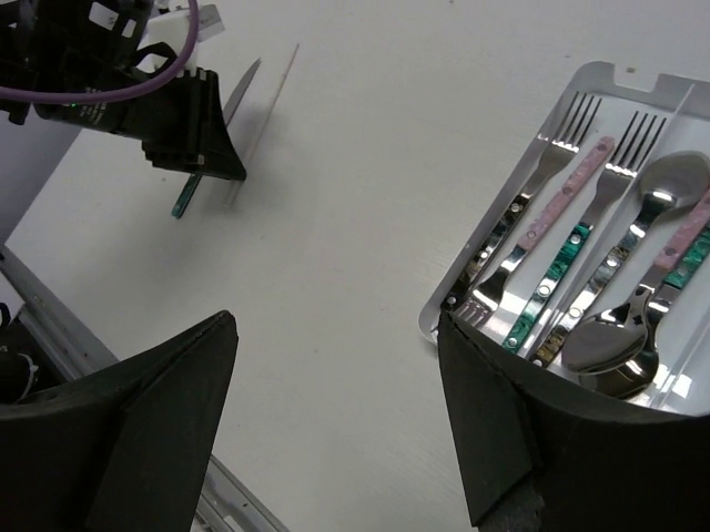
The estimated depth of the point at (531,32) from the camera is 41.8cm.
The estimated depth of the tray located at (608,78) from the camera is 35.3cm.
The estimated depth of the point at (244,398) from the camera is 41.2cm.
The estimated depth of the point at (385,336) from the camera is 37.7cm.
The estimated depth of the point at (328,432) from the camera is 36.9cm.
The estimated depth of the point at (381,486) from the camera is 33.8cm.
